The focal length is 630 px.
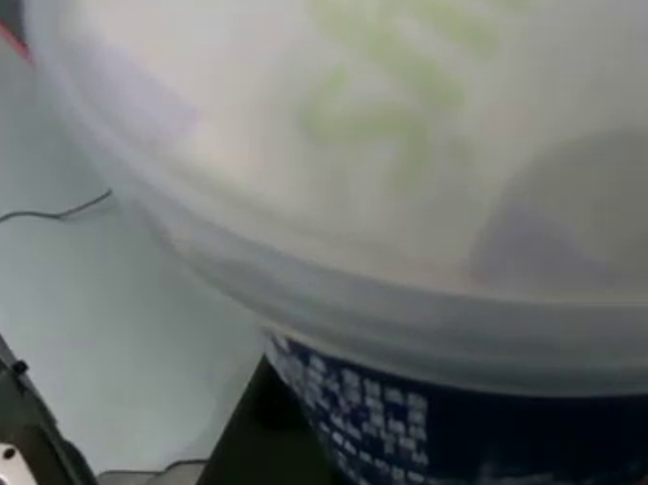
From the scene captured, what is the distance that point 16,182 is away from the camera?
163.8cm

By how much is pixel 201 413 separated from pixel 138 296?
316 mm

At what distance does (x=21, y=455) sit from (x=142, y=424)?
2.755 ft

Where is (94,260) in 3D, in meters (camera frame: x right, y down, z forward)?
(-0.506, 0.044, 1.477)

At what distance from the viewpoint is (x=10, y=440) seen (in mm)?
459

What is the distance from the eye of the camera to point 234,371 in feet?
4.12

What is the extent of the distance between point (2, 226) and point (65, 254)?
202 mm

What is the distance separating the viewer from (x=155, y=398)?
50.14 inches

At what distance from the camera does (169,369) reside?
1.30 meters

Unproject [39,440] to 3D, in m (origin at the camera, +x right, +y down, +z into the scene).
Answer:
(-0.196, 0.139, 0.459)

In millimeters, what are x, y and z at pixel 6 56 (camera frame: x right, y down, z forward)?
(-872, -515, 1885)

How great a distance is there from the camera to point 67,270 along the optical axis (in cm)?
148.3

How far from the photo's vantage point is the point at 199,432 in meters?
1.21

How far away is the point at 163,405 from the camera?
4.141 ft

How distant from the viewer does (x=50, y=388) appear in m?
1.34
